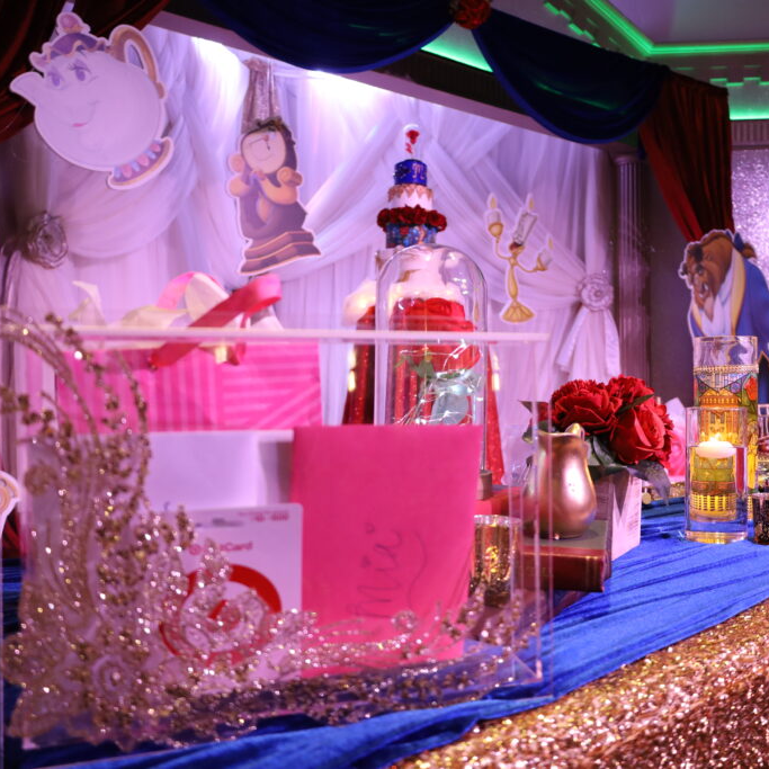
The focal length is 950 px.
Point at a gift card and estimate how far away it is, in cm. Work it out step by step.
Position in the image: (244, 586)
Endpoints: (202, 661), (276, 506)
Apparent size = √((276 - 202)² + (661 - 506)²) = 172 px
Real size ≈ 11.6 cm
Distance from the camera = focal length · real size / apparent size = 950 · 11.6 / 172 = 64.1 cm
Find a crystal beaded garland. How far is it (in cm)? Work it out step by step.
Position in the image: (179, 623)
Endpoints: (23, 512), (474, 697)
Apparent size = √((474 - 23)² + (697 - 512)²) = 487 px
Real size ≈ 32.1 cm
Distance from the camera = focal length · real size / apparent size = 950 · 32.1 / 487 = 62.6 cm
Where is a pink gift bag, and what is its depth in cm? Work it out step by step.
Position in the image: (206, 379)
Endpoints: (55, 393), (319, 366)
Apparent size = √((319 - 55)² + (393 - 366)²) = 265 px
Real size ≈ 18.1 cm
Distance from the camera = focal length · real size / apparent size = 950 · 18.1 / 265 = 64.9 cm
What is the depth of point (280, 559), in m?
0.649
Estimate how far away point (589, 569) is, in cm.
89.3
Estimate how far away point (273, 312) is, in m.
0.671
